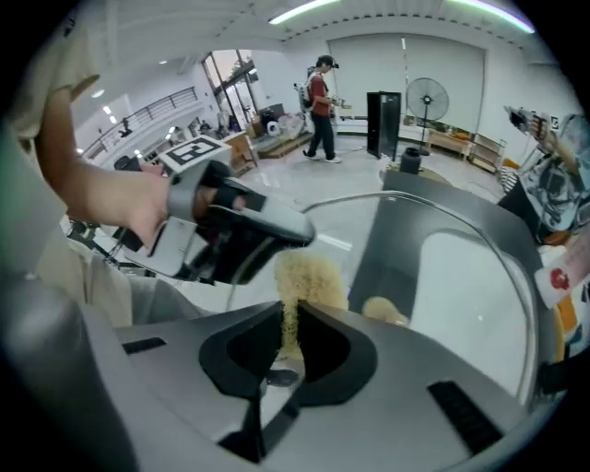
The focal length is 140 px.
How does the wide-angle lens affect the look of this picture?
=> It gives a curved fisheye view with dark corners.
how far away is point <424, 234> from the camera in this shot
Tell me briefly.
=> The depth is 18.2 cm.
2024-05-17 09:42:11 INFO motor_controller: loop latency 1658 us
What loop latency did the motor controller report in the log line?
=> 1658 us
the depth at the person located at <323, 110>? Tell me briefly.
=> Close to 171.5 cm.
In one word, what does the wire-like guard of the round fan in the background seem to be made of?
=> Metal
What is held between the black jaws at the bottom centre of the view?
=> A yellowish, rough-textured object
